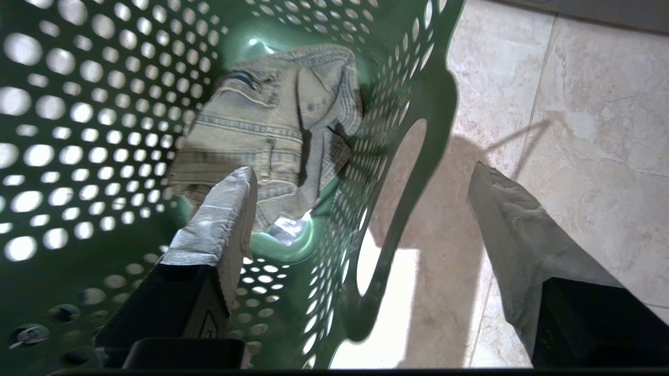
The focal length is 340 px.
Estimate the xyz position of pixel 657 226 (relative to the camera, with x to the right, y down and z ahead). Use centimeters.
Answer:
(49.3, 6.2, 50.3)

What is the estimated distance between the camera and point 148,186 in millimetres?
412

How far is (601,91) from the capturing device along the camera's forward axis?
48.7 cm

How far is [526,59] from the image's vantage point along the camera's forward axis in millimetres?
485

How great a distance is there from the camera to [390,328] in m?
0.525

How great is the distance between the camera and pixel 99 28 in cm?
28.0

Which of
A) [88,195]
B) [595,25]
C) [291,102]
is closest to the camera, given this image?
[88,195]

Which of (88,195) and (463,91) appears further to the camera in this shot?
(463,91)

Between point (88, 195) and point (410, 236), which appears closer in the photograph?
point (88, 195)

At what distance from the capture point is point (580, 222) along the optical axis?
505 mm

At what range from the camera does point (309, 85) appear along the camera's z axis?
42.2 centimetres

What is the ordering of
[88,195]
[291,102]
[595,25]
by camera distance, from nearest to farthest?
[88,195] → [291,102] → [595,25]

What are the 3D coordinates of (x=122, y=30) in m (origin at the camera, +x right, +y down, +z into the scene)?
(-0.196, -0.143, 0.301)

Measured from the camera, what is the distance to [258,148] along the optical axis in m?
0.397

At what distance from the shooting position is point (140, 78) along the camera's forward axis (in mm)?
343

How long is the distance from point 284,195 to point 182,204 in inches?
6.86

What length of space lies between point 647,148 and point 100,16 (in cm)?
70.5

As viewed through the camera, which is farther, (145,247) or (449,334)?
(449,334)

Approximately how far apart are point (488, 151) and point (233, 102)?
1.218 feet

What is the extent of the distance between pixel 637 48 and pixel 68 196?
0.742 meters

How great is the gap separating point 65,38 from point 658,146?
736 mm

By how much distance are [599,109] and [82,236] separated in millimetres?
687

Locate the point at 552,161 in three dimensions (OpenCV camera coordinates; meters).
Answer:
(0.328, -0.038, 0.498)
